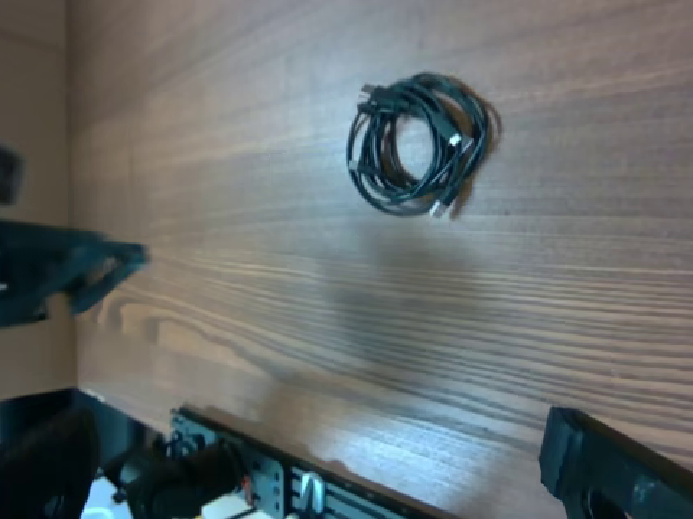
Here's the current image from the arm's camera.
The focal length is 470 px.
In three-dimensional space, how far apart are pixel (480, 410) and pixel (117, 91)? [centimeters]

73.4 cm.

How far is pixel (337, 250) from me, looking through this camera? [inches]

18.8 in.

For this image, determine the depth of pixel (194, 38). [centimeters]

61.6 cm.

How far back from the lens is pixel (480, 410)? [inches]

15.3 in.

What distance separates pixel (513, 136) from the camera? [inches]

14.2 in.

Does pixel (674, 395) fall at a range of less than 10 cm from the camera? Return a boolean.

False

